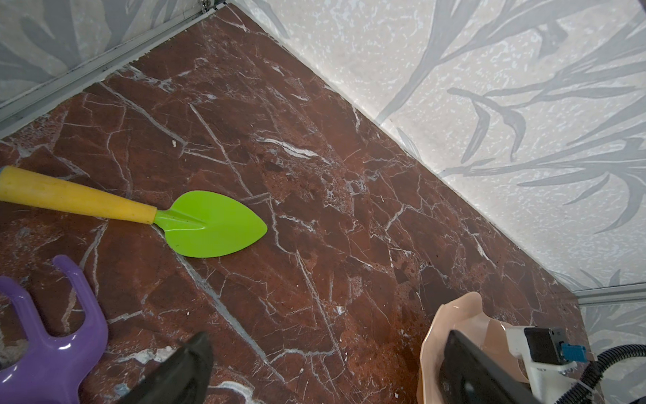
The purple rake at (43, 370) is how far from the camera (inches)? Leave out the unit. 7.0
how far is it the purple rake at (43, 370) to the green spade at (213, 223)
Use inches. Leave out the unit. 6.1
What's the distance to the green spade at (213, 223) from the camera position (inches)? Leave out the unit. 10.9
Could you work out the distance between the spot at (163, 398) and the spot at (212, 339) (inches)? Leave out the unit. 7.8
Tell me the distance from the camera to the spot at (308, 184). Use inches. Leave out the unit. 14.6
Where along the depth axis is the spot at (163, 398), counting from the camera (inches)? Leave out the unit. 2.7
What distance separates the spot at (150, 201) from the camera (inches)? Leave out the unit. 10.3
